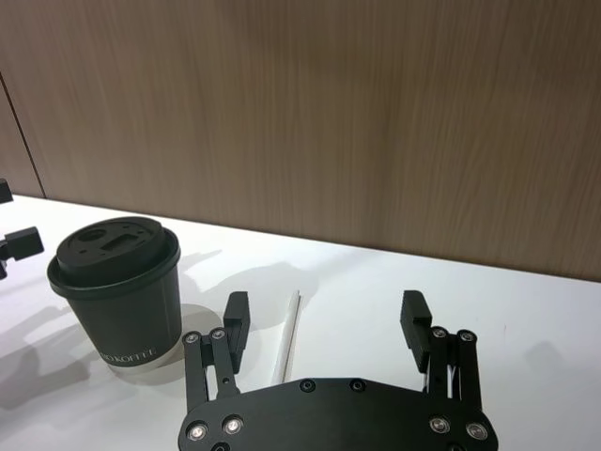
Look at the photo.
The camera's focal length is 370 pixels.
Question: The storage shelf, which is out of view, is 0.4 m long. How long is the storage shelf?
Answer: The storage shelf is 0.4 m long.

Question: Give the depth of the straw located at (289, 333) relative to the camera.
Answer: 0.327 m

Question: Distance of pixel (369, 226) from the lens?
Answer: 0.439 m

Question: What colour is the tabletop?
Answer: White

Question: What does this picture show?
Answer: A dark lidded coffee cup and a thin white stick or straw rest on a white surface in front of a brown wood-grain panel, with a black two-fingered gripper in the foreground.

